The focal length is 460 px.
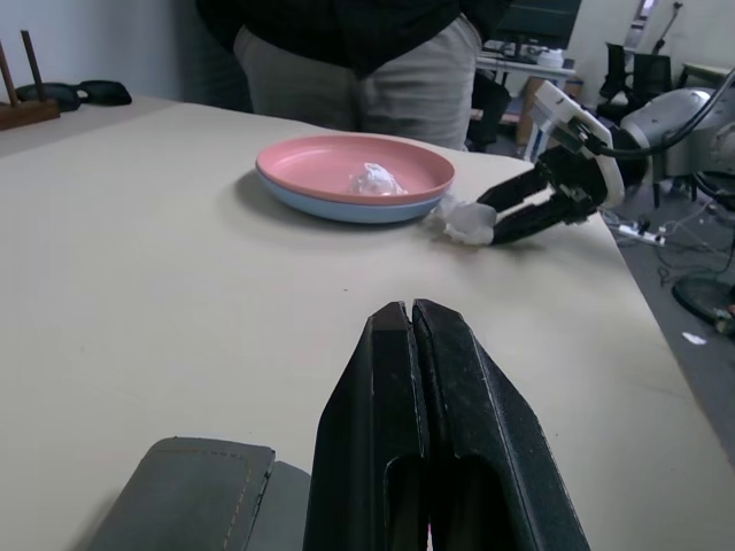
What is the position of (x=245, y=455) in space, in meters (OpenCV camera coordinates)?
(-0.044, 0.063, 0.156)

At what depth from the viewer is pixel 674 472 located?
0.209 m

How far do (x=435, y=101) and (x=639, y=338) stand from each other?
0.589m

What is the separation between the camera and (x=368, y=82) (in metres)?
0.770

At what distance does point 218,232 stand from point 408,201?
6.29 inches

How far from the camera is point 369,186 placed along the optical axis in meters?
0.421

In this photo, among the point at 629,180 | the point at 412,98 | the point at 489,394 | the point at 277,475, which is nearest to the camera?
the point at 489,394

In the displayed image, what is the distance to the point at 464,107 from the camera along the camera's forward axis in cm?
79.9

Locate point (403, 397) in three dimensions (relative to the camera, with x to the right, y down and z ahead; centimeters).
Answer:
(0.5, 1.8, 6.5)

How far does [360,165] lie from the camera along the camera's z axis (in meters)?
0.515

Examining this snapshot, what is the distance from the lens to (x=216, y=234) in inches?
13.88

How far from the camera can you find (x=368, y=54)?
0.730m

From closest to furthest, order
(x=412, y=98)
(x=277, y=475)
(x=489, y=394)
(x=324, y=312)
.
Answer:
(x=489, y=394) → (x=277, y=475) → (x=324, y=312) → (x=412, y=98)

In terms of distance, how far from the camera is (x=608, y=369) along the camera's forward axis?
0.269 metres

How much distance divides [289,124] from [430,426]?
0.744 metres

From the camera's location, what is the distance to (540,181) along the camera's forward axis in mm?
388

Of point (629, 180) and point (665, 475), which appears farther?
point (629, 180)

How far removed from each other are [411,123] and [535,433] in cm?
78.6

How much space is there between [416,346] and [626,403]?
0.222m

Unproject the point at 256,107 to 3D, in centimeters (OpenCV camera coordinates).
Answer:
(-22.2, -33.0, 87.2)

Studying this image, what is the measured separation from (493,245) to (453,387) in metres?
0.337

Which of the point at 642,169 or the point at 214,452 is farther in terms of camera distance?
the point at 642,169

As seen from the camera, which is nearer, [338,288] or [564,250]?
[338,288]
